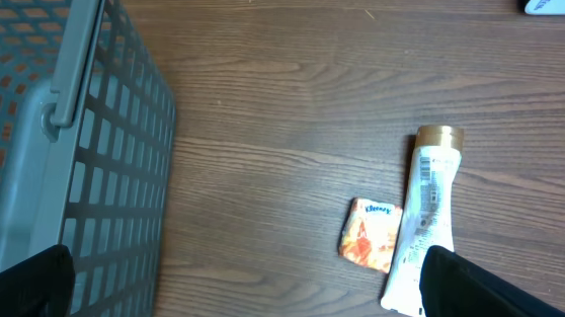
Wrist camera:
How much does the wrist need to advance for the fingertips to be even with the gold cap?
25.7 centimeters
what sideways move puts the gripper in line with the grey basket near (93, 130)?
10.7 centimeters to the left
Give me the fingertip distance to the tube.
33.0 centimeters
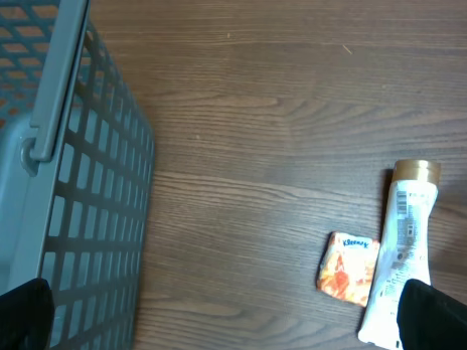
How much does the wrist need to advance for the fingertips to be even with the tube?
20.6 centimeters
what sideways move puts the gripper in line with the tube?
19.6 centimeters to the right
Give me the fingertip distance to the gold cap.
34.6 centimeters
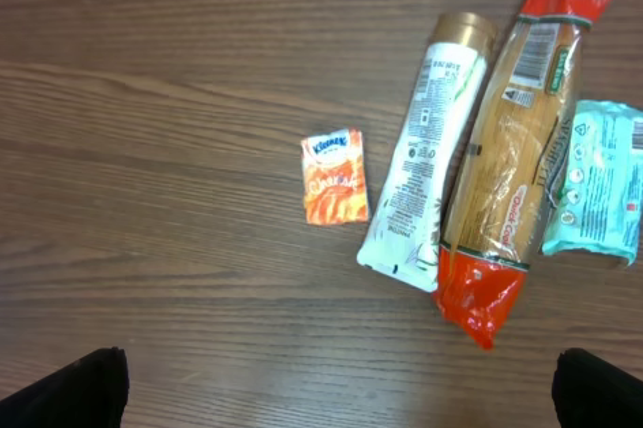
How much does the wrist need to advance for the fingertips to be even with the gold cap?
28.2 centimeters
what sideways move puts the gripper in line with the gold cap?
8.9 centimeters to the right
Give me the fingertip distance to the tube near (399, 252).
26.3 centimeters
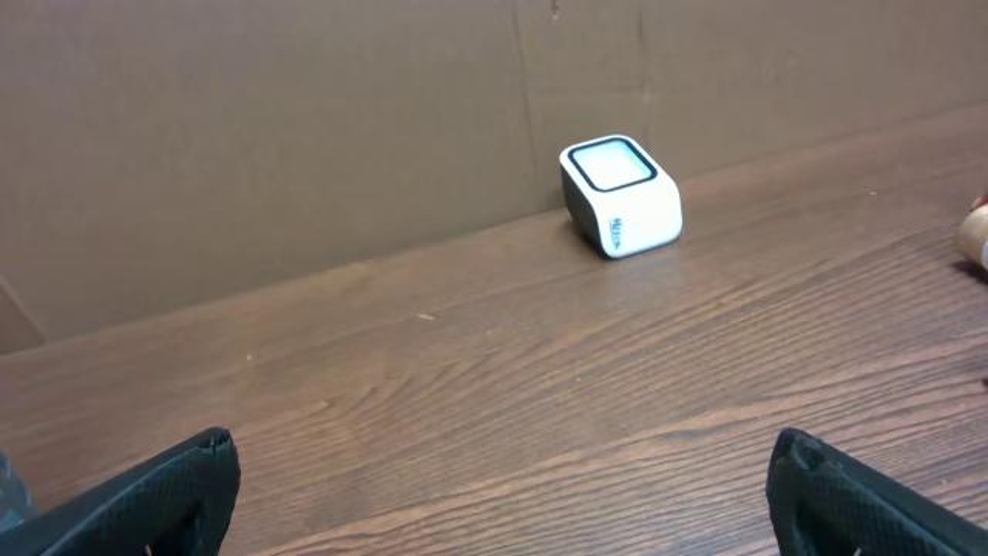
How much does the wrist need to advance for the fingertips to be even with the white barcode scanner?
40.9 centimeters
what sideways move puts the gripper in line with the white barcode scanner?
12.0 centimeters to the right
